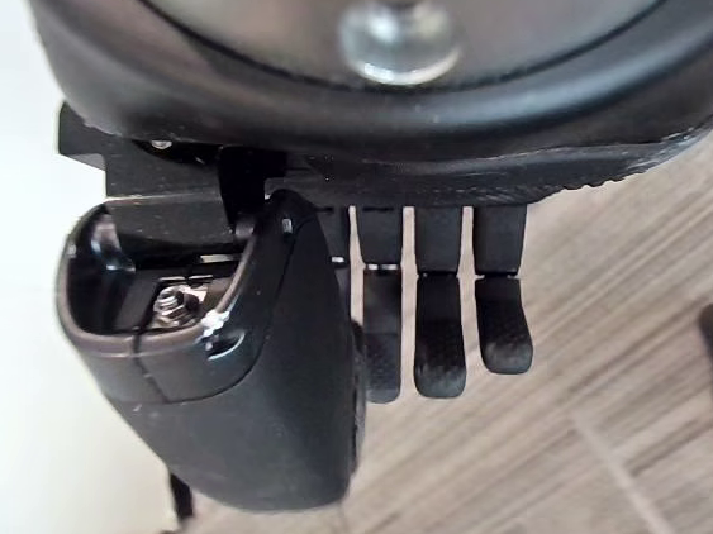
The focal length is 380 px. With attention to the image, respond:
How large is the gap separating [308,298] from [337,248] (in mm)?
57

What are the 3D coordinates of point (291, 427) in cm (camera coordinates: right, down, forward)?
(-1.0, 2.6, 6.4)

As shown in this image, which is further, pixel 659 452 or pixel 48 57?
pixel 659 452

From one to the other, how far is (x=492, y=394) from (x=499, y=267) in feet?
1.665

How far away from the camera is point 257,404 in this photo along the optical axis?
5.7 cm

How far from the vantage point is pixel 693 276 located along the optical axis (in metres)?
0.449

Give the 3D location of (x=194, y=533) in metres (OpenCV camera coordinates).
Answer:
(-0.402, 0.663, 0.979)

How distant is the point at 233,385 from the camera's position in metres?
0.054

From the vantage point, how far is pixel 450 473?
607 mm

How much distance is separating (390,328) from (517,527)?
23.11 inches

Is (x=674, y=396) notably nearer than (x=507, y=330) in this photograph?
No

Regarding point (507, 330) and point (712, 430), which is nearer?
point (507, 330)

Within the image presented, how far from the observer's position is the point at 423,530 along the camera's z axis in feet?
2.058

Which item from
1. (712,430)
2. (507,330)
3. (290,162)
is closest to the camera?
(290,162)

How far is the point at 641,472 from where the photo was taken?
46.5cm

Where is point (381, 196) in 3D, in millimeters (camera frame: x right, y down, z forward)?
(6, -15, 83)

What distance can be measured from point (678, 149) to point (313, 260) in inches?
2.48

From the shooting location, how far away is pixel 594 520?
0.489m

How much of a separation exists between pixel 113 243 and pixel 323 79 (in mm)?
41

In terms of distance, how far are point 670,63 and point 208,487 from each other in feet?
0.301

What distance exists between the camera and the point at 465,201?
0.089 m

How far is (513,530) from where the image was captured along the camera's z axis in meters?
0.547

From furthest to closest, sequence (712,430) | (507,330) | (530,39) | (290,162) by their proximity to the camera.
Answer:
(712,430) > (507,330) > (290,162) > (530,39)
